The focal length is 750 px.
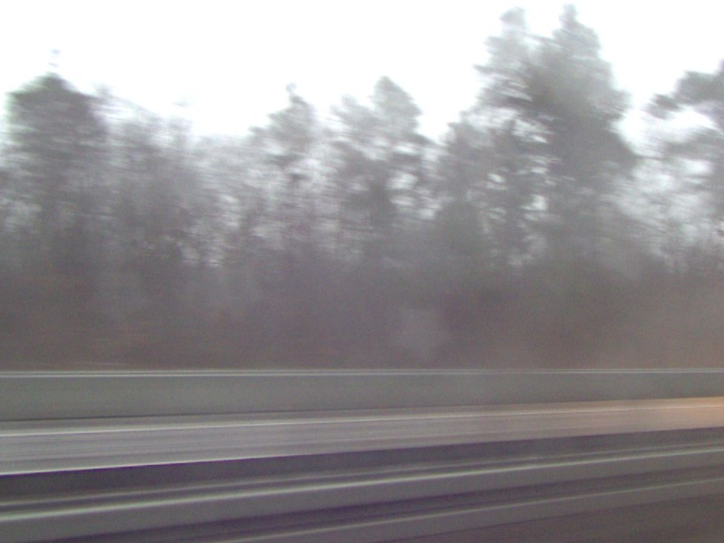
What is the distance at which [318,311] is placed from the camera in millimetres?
31940

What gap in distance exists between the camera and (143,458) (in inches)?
149

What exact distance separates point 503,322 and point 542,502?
1284 inches

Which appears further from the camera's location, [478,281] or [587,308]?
[587,308]

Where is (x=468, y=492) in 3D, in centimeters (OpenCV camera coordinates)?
(59, 117, 407)

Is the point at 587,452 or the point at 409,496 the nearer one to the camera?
the point at 409,496

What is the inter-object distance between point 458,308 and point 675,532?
100 feet

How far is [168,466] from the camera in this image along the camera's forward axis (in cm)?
377

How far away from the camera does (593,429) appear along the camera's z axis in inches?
225

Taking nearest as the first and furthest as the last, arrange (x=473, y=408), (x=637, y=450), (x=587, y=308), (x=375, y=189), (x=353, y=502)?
(x=353, y=502)
(x=473, y=408)
(x=637, y=450)
(x=375, y=189)
(x=587, y=308)

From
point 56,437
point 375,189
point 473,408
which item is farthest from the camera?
point 375,189

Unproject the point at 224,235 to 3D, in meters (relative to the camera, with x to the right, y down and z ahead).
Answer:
(-5.95, -1.48, 32.65)

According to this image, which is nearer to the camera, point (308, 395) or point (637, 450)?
point (308, 395)

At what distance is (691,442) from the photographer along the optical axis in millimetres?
5132

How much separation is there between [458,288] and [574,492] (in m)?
31.8

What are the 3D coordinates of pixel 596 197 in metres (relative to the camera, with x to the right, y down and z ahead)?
(14.66, -4.40, 48.15)

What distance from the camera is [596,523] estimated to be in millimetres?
5268

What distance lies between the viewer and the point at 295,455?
4.35 metres

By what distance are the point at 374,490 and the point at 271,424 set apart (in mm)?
610

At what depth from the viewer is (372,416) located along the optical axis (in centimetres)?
415

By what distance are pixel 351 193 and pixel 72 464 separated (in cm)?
2946

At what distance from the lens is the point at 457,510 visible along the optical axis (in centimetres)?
395

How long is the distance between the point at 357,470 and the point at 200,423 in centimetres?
104
